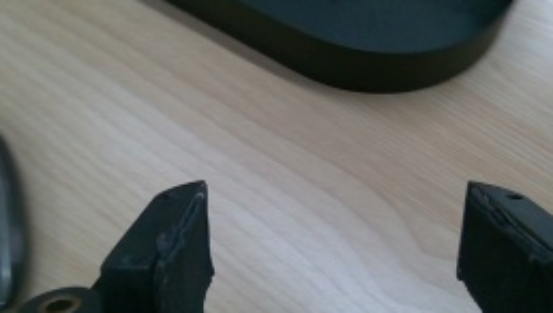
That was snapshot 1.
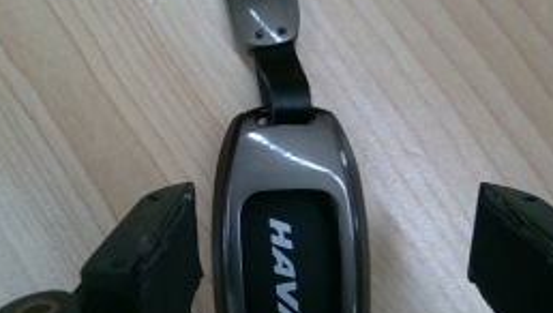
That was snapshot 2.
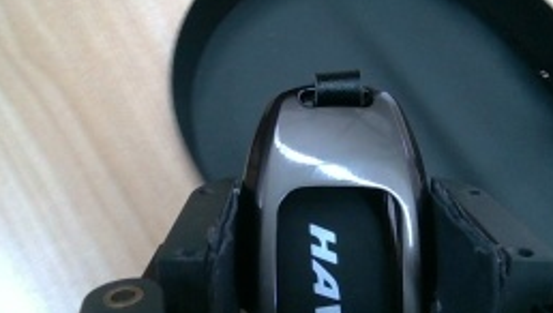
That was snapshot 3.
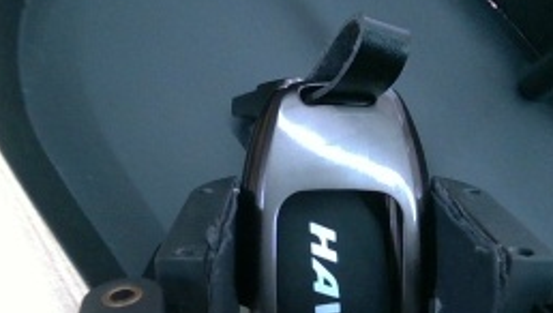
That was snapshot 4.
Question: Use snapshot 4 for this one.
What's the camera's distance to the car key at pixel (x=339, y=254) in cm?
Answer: 8.1 centimetres

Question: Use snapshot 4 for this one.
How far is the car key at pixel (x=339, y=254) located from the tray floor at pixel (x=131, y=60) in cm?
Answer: 10.9 centimetres

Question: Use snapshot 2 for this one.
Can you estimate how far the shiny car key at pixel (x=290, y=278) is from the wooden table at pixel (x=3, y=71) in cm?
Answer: 10.7 centimetres

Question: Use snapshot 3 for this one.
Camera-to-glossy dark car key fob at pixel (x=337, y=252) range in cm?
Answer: 8.1 centimetres

